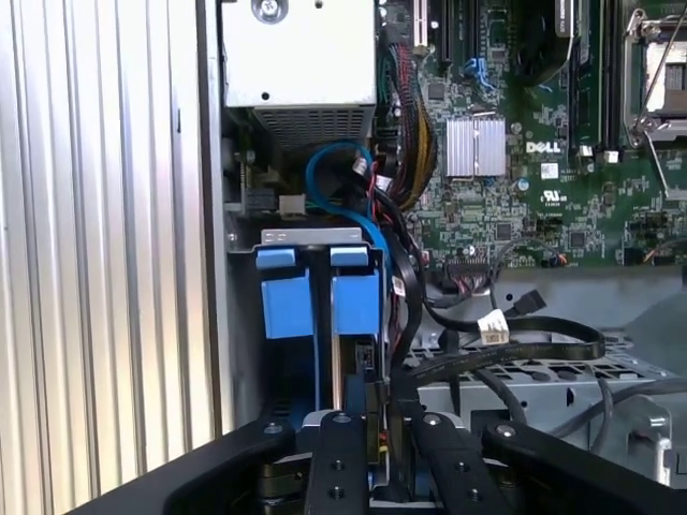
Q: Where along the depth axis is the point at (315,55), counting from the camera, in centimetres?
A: About 17.2 centimetres from the camera.
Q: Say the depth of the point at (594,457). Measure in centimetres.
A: About 9.3 centimetres.
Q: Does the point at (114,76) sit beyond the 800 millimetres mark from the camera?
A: Nope.
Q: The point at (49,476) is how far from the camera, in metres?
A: Roughly 0.349 metres.
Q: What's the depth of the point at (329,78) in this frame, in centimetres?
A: About 17.2 centimetres from the camera.
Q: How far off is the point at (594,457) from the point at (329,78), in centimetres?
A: It comes to 15.5 centimetres.
